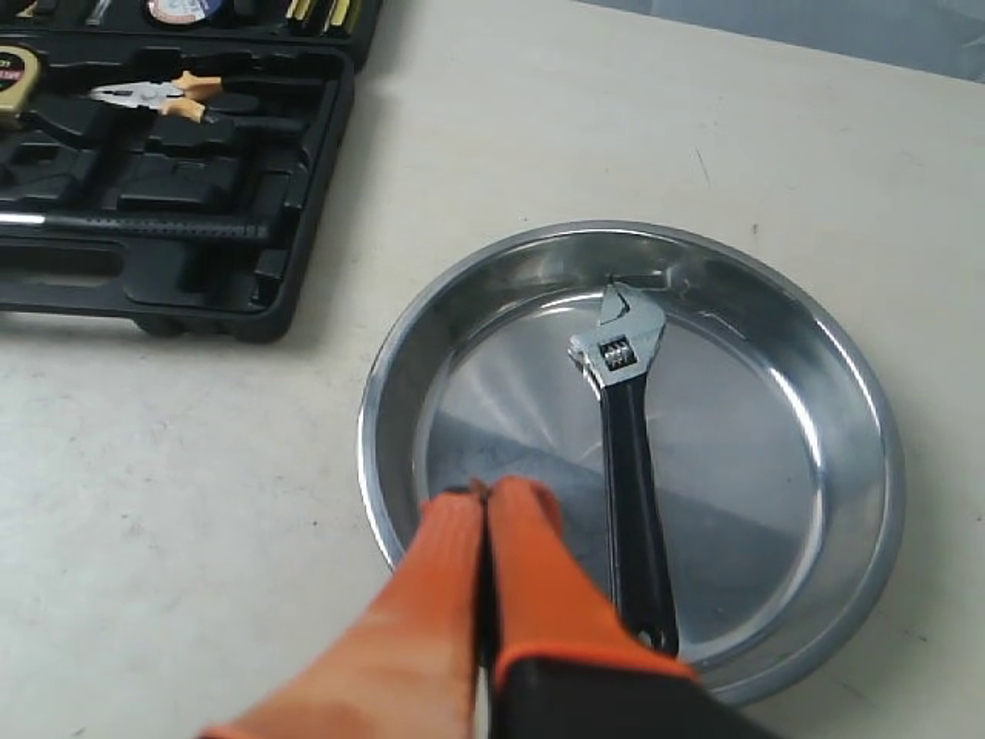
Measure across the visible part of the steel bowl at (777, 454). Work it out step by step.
Actual size: about 23.4 cm
Edges: (389, 335), (897, 544)
Apparent size = sqrt((897 - 389)^2 + (544 - 335)^2) = 549 px
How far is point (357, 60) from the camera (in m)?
0.51
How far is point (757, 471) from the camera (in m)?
0.36
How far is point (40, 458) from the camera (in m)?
0.37
